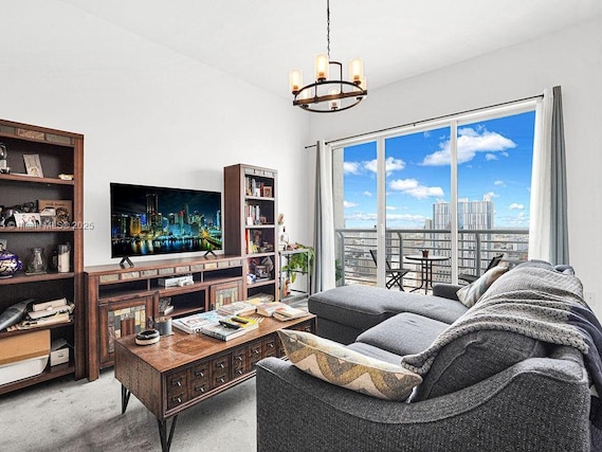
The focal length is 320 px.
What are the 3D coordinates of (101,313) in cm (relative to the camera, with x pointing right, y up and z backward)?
(-146, -64, -233)

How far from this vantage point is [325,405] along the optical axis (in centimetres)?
96

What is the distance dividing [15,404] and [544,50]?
16.6ft

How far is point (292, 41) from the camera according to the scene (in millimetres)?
3141

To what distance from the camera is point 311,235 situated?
4.88 m

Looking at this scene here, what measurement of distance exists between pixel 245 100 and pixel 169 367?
3.39 meters

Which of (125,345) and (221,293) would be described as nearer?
(125,345)

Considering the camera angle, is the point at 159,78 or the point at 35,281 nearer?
the point at 35,281

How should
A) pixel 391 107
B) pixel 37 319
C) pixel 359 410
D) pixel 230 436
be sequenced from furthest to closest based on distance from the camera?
pixel 391 107 → pixel 37 319 → pixel 230 436 → pixel 359 410

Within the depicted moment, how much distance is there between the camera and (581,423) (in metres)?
0.66

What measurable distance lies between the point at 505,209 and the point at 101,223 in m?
4.04

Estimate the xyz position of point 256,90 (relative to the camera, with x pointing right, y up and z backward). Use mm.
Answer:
(-576, 1746, -4160)

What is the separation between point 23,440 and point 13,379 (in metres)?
0.61

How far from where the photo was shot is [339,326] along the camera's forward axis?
2.67 meters

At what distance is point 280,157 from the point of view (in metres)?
4.51

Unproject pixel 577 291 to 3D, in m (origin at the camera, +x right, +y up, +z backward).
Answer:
(1.15, -0.27, -1.38)

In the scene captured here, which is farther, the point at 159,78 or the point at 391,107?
the point at 391,107

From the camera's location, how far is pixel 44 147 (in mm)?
2432

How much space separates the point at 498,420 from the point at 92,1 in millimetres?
3552

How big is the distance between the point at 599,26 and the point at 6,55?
4.76 metres

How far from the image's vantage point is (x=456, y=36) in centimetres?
310

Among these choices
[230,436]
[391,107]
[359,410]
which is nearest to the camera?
[359,410]

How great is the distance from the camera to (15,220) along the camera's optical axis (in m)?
2.13
